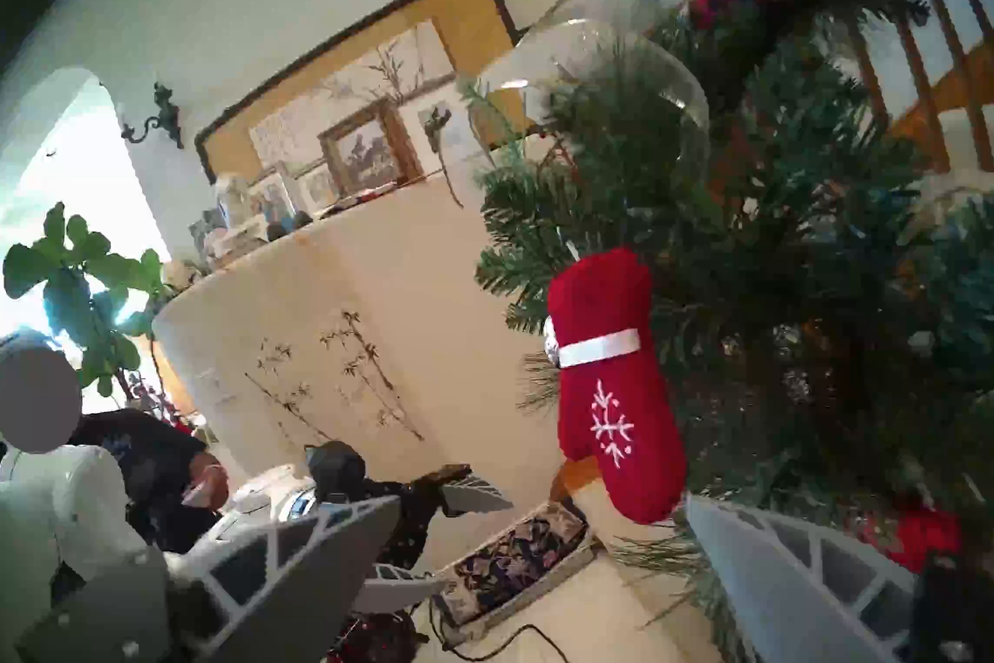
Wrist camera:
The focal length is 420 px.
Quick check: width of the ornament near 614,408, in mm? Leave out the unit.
53
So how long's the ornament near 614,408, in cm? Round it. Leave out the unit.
12
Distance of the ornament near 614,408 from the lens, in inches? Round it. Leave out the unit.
8
